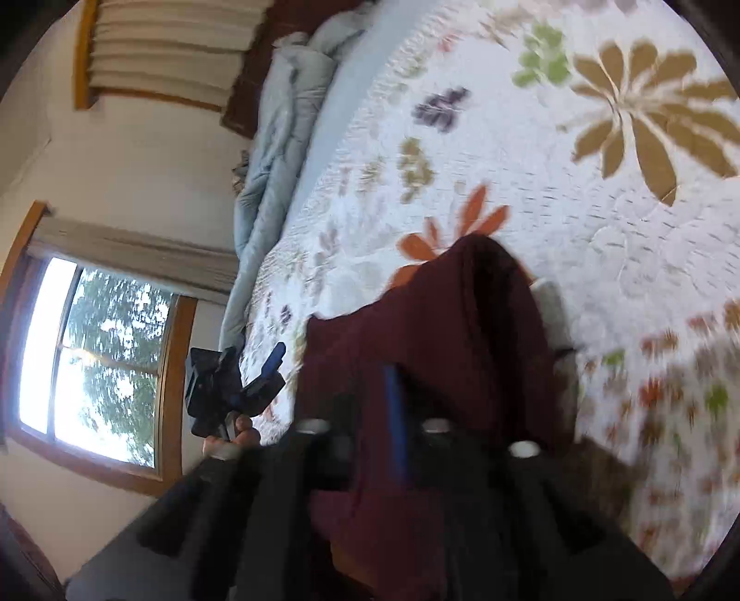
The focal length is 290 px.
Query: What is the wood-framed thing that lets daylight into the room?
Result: It is a window with trees visible outside.
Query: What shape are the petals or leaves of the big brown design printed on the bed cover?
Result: Long, pointed ovals
Query: Is the point @ 287,107 out past 50 cm from the camera?
Result: Yep
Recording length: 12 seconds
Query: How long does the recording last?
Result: The recording lasts 12 seconds.
Query: depth from camera for pixel 217,303
Result: About 170 cm
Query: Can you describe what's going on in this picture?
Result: The view is tilted and shows a bed with a white, leaf-and-flower patterned cover and a dark maroon piece of cloth lying on it. A hand holds a black and blue device at the left, and dark gripper parts fill the bottom of the view. Behind them are pale walls, a wood-framed window with trees outside, and curtains.
Query: How far does pixel 556,305 lie from the point of view of this shot?
Result: About 13 cm
